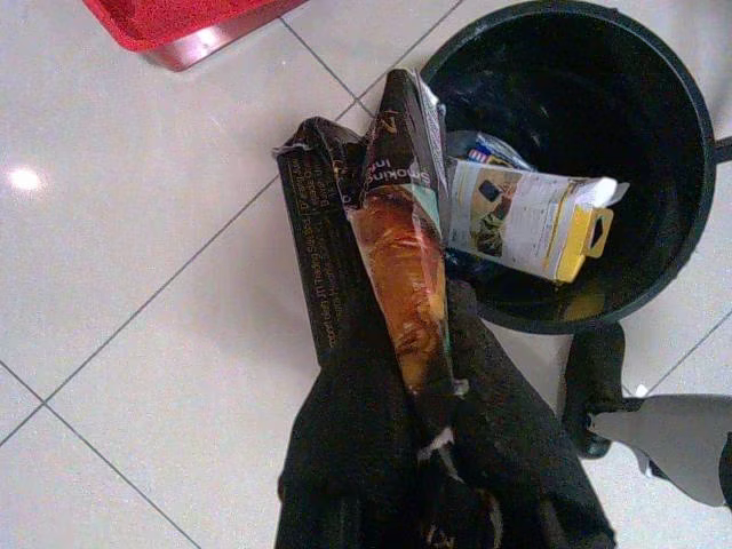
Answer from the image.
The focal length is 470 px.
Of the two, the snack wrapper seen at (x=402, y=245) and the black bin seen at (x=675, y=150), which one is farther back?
The black bin sits farther back.
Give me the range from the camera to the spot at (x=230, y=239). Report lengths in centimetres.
I'd say 59.9cm.
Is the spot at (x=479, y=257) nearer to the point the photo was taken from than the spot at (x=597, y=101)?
No.
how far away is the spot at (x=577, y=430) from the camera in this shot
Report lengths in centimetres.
Estimated at 60.8cm.
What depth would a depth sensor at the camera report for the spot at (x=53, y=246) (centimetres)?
58.5cm or so.
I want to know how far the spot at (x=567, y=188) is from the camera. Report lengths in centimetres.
Close to 44.8cm.
